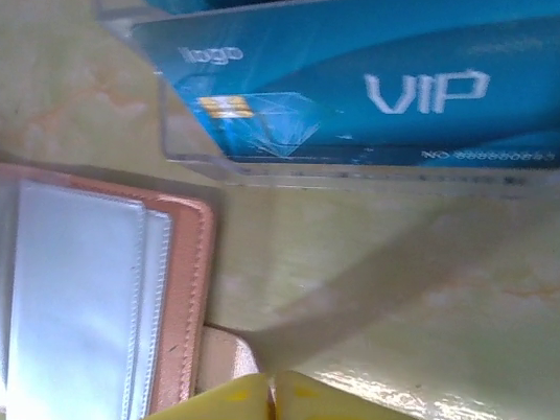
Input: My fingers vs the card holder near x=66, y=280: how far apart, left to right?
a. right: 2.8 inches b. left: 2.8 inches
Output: b
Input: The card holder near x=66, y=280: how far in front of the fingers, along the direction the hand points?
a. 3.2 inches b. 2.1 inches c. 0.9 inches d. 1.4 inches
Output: b
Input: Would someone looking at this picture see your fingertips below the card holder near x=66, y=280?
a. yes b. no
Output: a
